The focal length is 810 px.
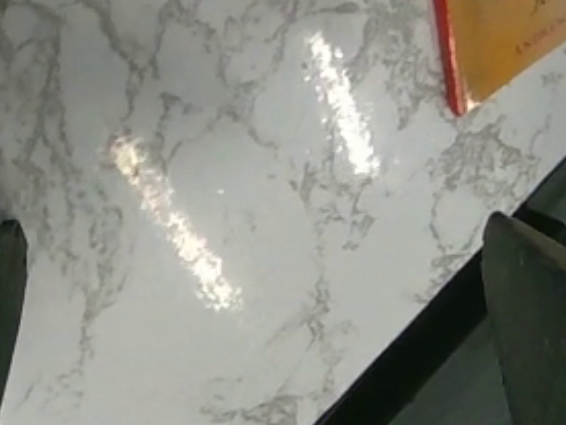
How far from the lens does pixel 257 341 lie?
0.223 metres

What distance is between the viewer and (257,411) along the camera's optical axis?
241 millimetres

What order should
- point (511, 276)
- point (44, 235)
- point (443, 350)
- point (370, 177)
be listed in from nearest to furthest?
point (511, 276), point (44, 235), point (370, 177), point (443, 350)

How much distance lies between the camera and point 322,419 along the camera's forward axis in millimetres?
275

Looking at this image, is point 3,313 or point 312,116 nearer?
point 3,313

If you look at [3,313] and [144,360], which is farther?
[144,360]

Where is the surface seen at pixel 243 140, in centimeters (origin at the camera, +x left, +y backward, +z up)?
(0.9, -18.1, 1.6)

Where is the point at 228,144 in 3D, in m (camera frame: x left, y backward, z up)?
(0.012, -0.179, 0.015)

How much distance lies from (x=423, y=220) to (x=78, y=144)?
0.423 feet

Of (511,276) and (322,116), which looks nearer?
(511,276)

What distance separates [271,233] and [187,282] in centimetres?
2.6

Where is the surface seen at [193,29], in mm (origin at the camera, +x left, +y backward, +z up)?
(18, -156, 36)

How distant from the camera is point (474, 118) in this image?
24.3cm

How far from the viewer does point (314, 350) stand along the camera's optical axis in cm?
24.4

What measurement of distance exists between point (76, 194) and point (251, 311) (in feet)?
0.235

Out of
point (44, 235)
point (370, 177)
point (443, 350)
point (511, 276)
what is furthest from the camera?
point (443, 350)

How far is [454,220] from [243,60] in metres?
0.119

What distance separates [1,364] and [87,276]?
0.037 m

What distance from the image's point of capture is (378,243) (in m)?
0.240

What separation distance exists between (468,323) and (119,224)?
182 millimetres

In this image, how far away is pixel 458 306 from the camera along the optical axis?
31.1 centimetres

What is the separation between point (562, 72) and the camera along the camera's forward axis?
266 millimetres

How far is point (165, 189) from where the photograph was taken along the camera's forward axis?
0.173m
